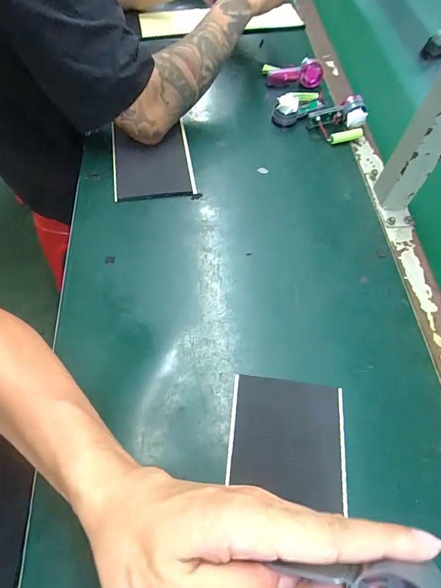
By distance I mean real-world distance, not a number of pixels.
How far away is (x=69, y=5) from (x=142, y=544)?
1.710 feet

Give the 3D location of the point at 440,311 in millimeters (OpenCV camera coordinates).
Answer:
(254, 19, 426)

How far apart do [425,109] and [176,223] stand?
303mm

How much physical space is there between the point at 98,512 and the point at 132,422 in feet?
0.495

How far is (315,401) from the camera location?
1.185 feet

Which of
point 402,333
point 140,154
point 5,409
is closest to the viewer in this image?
point 5,409

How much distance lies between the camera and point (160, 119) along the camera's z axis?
50.6 centimetres

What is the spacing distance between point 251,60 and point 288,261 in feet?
1.539

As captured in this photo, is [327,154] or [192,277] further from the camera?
[327,154]

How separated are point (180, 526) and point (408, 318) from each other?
0.348m

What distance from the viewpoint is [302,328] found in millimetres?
406

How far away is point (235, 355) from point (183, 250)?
0.150 meters

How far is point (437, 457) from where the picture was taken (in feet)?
1.140

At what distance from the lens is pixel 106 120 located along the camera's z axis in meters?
0.506

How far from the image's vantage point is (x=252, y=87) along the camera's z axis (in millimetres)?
635

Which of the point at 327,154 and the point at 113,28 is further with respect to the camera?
the point at 327,154

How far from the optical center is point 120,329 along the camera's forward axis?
0.402 meters

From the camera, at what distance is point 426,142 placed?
40.3 centimetres

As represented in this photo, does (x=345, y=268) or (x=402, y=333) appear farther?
(x=345, y=268)

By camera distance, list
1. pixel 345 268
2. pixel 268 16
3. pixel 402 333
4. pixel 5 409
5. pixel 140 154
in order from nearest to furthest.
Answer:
1. pixel 5 409
2. pixel 402 333
3. pixel 345 268
4. pixel 140 154
5. pixel 268 16

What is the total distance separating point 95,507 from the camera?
0.659 ft

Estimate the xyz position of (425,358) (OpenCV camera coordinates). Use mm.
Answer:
(219, 69, 397)

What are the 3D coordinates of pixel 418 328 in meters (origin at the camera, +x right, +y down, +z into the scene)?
(0.222, 0.039, 0.414)
